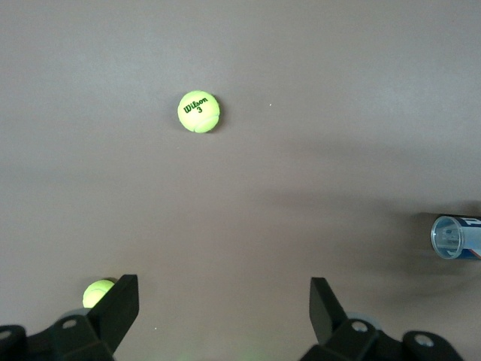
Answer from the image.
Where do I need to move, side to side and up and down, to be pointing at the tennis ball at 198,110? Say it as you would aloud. left by two inches and up by six inches
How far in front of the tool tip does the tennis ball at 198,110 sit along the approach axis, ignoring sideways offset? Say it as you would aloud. twelve inches
